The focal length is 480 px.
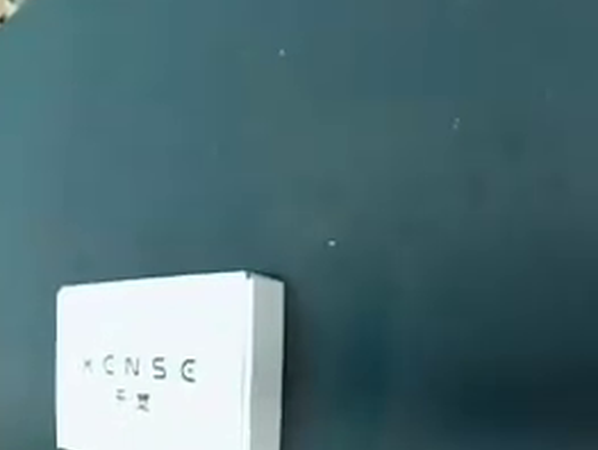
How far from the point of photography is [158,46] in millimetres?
429

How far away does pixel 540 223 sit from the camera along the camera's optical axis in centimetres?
25.0

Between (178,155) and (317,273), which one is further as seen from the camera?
(178,155)

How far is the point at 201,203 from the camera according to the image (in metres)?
0.367

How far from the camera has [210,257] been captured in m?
0.354

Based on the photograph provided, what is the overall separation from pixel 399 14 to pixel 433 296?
196 millimetres

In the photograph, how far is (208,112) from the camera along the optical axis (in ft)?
1.254

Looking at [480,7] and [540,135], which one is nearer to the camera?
[540,135]

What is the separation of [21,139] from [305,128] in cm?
40.9

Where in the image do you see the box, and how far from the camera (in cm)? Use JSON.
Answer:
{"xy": [176, 380], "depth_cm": 30.0}

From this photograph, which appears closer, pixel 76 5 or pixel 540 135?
pixel 540 135

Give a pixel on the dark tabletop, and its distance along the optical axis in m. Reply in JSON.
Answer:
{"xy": [510, 144], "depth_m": 0.265}

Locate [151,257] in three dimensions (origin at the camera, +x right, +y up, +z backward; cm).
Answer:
(-12.2, -2.6, -38.3)

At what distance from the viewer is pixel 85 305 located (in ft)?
1.176

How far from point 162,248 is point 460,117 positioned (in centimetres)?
24.9

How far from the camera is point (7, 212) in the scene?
1.720 feet

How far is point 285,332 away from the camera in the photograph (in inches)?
12.29

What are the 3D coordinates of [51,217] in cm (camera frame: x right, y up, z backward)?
(-26.6, 1.6, -47.0)

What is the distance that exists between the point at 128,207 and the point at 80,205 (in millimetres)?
76
